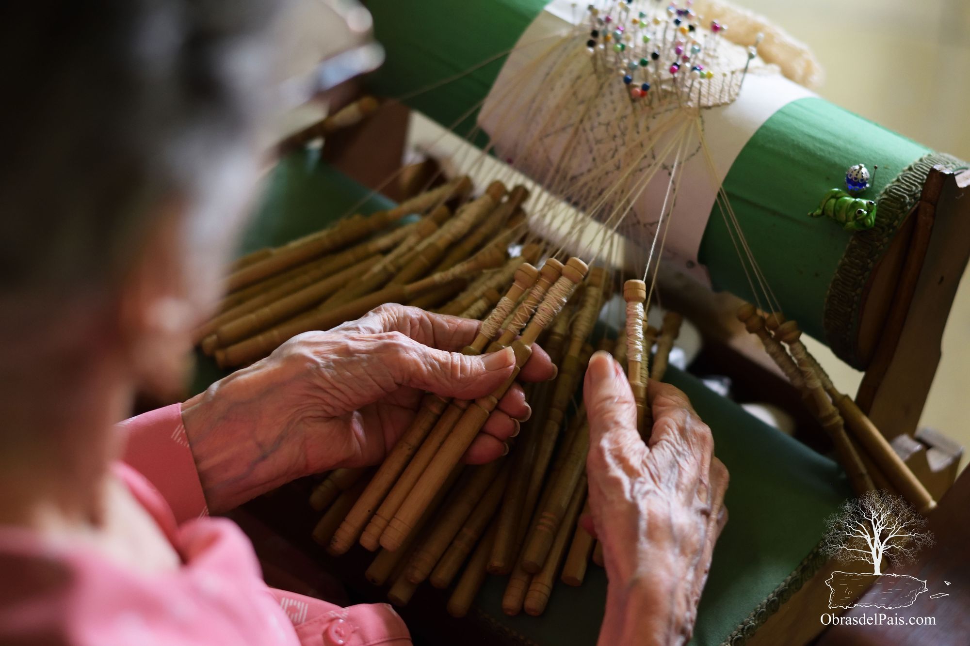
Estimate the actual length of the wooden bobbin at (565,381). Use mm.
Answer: 162
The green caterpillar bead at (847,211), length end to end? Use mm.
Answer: 28
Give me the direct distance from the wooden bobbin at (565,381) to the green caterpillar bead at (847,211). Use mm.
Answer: 165
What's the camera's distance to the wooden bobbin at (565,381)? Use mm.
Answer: 615
